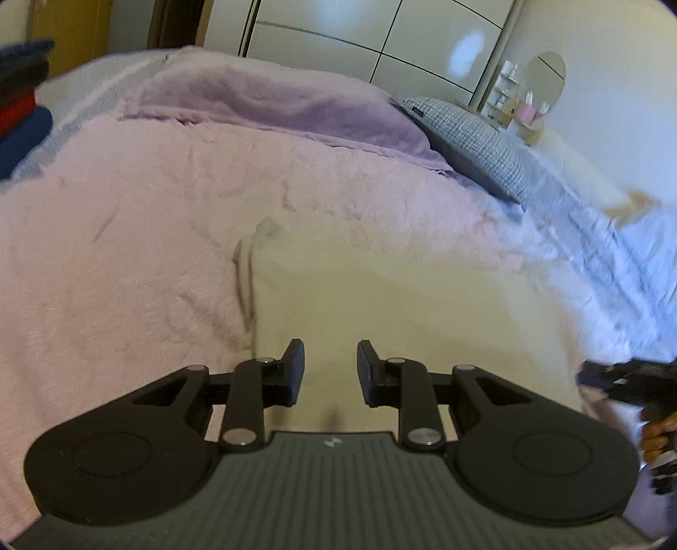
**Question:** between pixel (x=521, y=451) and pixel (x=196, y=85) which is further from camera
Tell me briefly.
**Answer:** Pixel (x=196, y=85), I'd say.

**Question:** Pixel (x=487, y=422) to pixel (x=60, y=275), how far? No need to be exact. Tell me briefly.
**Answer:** roughly 0.29 metres

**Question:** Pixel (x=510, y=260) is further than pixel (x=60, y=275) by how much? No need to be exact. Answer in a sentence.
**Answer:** It's 0.27 metres deeper.

